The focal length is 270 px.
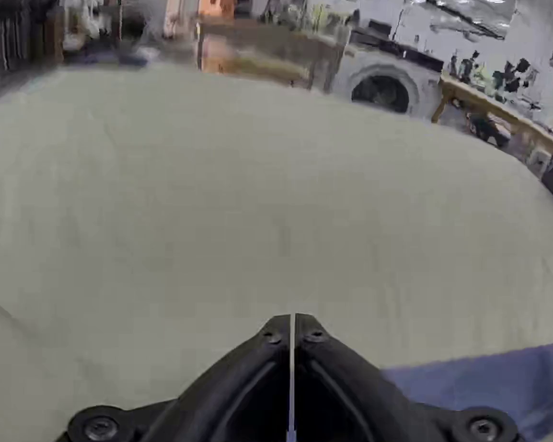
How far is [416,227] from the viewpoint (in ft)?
1.339

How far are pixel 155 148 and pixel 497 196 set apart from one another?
82.0 cm

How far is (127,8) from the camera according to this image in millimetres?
3423

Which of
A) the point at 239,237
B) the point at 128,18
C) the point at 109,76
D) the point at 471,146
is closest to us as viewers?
the point at 239,237

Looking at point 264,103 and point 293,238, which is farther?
point 264,103

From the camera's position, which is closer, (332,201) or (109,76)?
(332,201)

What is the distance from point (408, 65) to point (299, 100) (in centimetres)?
89.7

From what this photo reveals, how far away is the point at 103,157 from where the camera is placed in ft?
1.184

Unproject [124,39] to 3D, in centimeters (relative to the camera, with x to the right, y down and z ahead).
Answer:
(-286.4, -325.3, 378.3)

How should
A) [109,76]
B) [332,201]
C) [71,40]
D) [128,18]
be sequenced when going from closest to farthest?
[332,201] < [109,76] < [71,40] < [128,18]

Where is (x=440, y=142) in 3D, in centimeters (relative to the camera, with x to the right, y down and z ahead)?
(55.3, -25.7, 78.6)

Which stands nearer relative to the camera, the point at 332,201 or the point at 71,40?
the point at 332,201

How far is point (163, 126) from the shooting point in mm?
471

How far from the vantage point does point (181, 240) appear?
294mm

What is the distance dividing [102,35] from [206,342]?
384.7 centimetres

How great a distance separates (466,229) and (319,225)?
308 mm

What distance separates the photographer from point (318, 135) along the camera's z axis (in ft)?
1.941

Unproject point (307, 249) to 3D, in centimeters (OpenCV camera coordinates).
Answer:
(3.7, 3.5, 32.9)

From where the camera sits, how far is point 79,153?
1.158ft

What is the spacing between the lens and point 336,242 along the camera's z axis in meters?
0.350

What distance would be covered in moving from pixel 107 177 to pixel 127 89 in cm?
39.9

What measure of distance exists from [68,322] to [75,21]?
198.09 inches

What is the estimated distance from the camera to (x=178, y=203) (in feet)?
1.098
